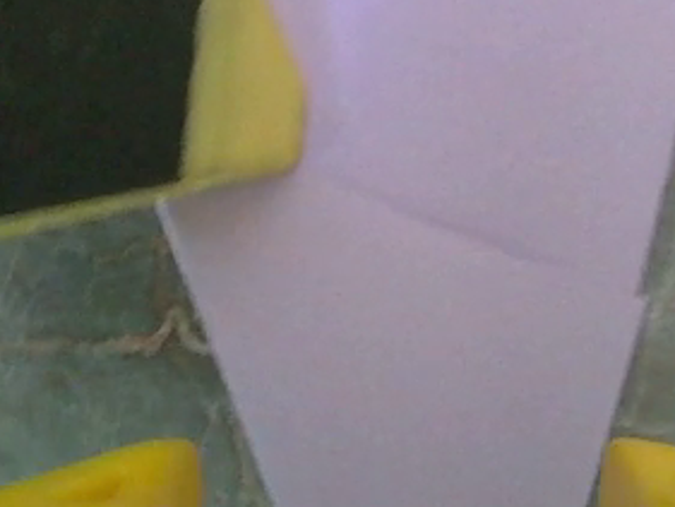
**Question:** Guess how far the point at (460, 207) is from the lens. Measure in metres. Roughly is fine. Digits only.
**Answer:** 0.17

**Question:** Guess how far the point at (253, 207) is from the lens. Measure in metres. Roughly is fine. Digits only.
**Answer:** 0.18

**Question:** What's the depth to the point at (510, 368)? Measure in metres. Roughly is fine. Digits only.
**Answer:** 0.16

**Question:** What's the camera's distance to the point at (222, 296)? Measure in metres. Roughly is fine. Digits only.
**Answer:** 0.18

